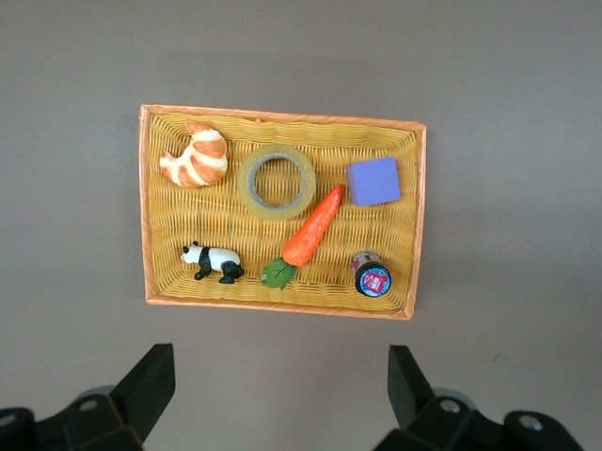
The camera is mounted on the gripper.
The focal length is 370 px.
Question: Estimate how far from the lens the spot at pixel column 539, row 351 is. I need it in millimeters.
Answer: The camera depth at the spot at pixel column 539, row 351 is 610 mm.

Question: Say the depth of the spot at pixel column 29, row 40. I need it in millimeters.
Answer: The spot at pixel column 29, row 40 sits 540 mm from the camera.

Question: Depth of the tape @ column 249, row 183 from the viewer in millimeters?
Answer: From the viewpoint of this photo, the tape @ column 249, row 183 is 528 mm away.

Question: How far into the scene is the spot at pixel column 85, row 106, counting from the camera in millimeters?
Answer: In camera coordinates, the spot at pixel column 85, row 106 has a depth of 554 mm.

